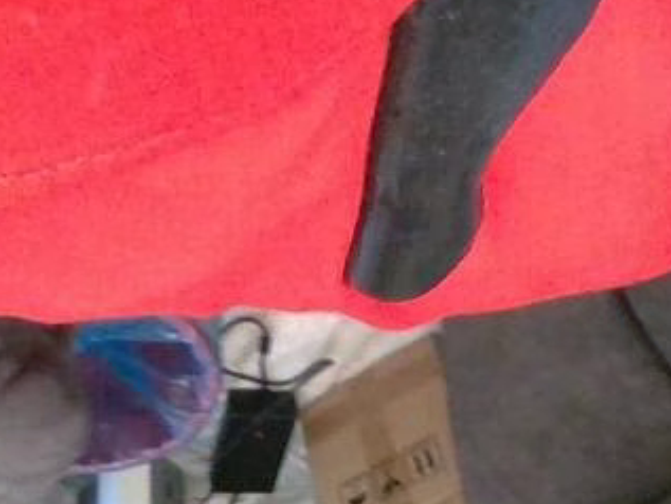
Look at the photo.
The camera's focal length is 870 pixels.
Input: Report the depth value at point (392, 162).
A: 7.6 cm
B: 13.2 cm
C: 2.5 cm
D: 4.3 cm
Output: A: 7.6 cm
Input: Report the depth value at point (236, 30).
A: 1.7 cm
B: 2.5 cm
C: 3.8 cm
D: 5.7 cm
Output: D: 5.7 cm
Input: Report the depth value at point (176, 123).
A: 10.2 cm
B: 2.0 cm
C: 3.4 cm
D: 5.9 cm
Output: D: 5.9 cm
